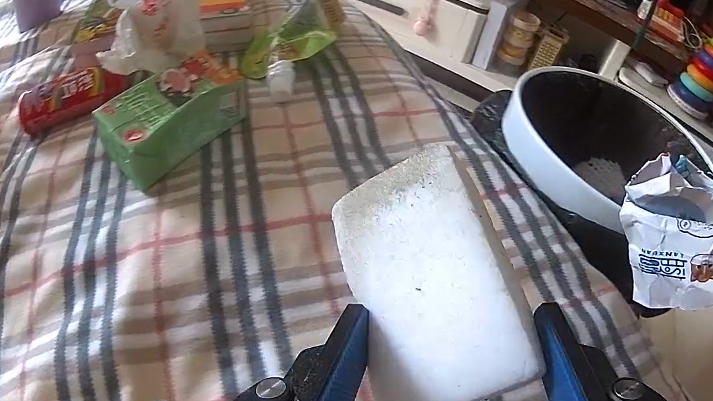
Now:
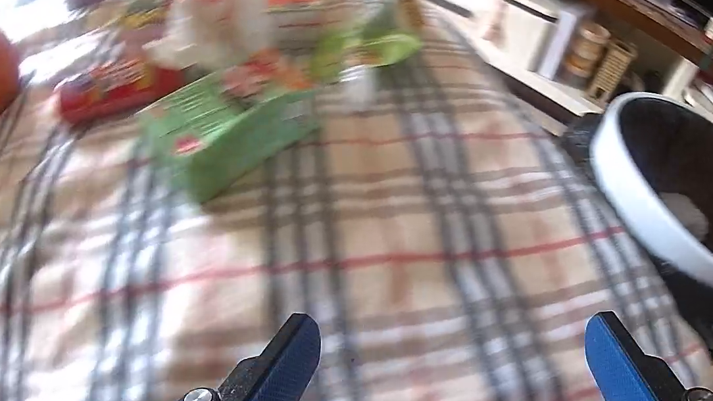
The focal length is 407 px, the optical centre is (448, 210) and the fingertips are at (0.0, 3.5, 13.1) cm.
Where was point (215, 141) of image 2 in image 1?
[157, 131]
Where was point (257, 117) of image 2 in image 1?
[193, 109]
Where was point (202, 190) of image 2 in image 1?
[148, 176]
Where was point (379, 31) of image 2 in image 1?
[301, 29]
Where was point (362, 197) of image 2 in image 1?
[285, 171]
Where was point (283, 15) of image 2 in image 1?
[216, 21]
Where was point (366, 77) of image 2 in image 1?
[289, 70]
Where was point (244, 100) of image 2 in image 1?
[182, 95]
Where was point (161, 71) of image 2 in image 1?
[109, 78]
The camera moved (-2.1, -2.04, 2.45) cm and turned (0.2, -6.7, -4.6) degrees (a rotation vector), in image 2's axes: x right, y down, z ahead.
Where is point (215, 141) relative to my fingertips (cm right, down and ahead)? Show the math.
Match in image 1: (157, 131)
Lens distortion: too large to triangulate
Estimated depth ≈ 15.6 cm
Right of the camera ≈ -10.2 cm
Down from the camera ≈ -3.0 cm
Offset = (right, down, depth) − fingertips = (-10.2, -3.0, 15.6) − (0.0, 3.5, 13.1) = (-10.2, -6.5, 2.5) cm
If I closed now, would that point be between the fingertips? no
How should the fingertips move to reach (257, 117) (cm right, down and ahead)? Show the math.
Match in image 1: (193, 109)
Lens distortion: too large to triangulate
Estimated depth ≈ 17.4 cm
Right of the camera ≈ -9.1 cm
Down from the camera ≈ -4.4 cm
Offset = (right, down, depth) − fingertips = (-9.1, -4.4, 17.4) − (0.0, 3.5, 13.1) = (-9.1, -7.9, 4.3) cm
If I closed now, would that point be between the fingertips? no
